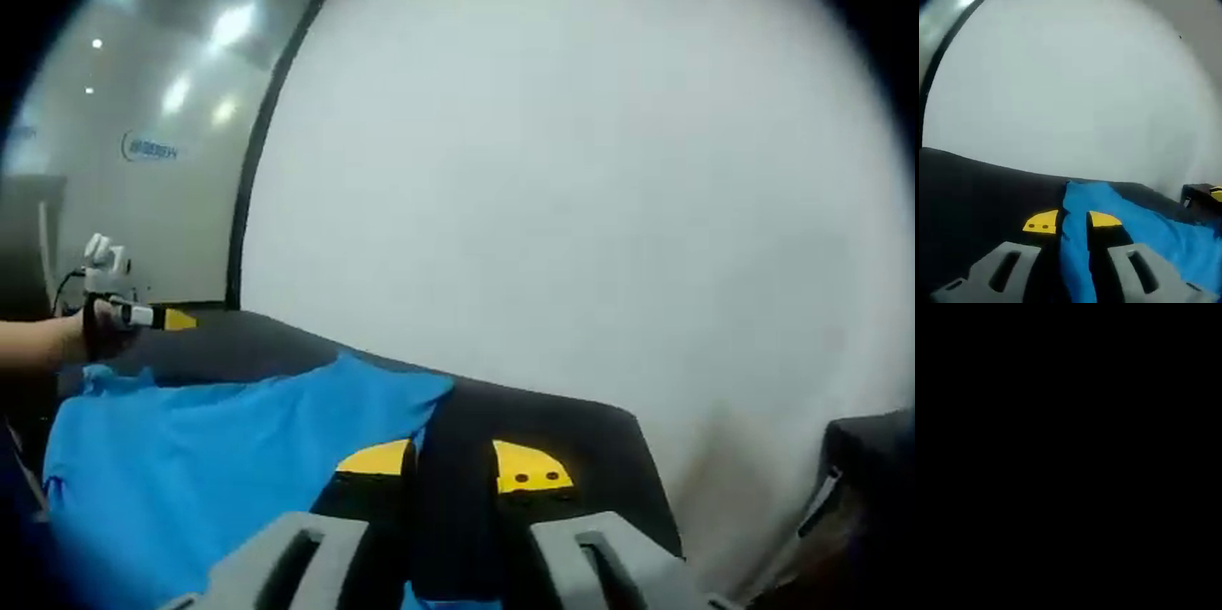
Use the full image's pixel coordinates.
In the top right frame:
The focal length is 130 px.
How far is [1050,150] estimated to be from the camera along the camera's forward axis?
537 millimetres

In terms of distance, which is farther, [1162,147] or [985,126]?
[1162,147]

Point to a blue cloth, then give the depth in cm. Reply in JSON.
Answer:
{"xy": [1155, 230], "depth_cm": 21.9}

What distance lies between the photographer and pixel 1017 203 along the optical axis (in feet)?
0.899

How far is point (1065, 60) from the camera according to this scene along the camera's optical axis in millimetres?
479

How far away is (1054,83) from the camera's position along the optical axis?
490mm

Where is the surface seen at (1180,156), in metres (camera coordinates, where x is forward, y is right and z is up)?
(0.801, 0.877, -0.042)

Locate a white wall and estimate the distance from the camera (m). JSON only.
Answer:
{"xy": [1060, 94], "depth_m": 0.506}

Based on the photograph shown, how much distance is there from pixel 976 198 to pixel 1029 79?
0.453 m

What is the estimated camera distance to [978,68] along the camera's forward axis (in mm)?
386

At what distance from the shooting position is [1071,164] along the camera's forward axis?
571mm

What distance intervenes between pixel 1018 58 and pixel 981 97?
0.730ft

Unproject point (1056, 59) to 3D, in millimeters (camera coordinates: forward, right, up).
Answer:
(469, -65, 392)

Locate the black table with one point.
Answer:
(959,189)

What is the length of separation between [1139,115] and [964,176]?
0.794 m

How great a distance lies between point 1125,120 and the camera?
23.72 inches

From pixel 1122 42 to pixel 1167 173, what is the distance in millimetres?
923

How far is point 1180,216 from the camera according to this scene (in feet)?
1.009

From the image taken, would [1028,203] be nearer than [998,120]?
Yes

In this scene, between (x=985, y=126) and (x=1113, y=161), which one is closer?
(x=985, y=126)
